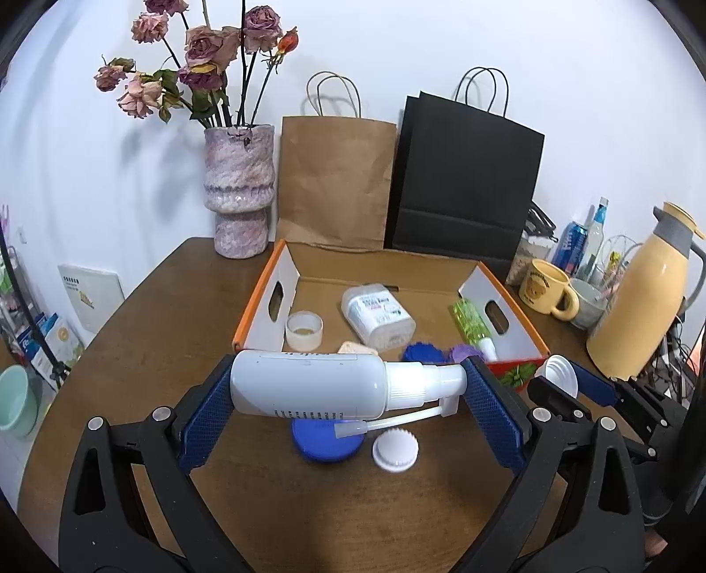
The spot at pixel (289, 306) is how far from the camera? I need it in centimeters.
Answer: Around 36 cm
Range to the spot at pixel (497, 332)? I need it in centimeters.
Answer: Around 33 cm
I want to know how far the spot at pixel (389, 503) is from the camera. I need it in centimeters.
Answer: Around 16 cm
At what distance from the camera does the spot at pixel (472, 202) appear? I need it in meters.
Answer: Around 0.42 m
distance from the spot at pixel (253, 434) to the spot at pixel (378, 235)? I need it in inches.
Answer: Around 15 in
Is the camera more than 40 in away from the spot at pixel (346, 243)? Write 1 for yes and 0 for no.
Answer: 0
